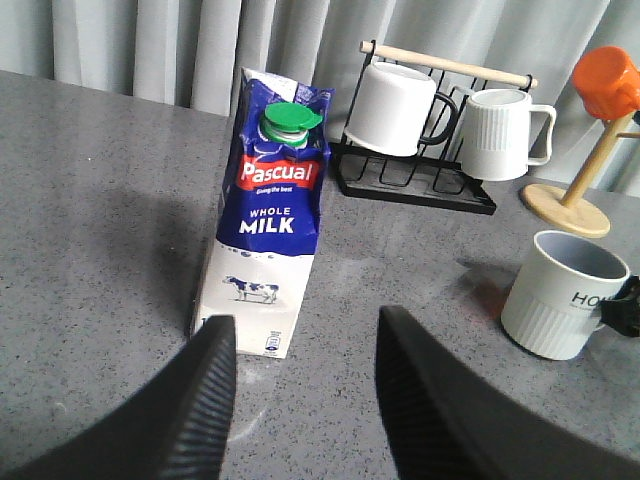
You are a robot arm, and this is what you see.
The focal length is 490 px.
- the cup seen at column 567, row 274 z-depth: 41 centimetres
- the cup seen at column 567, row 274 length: 12 centimetres
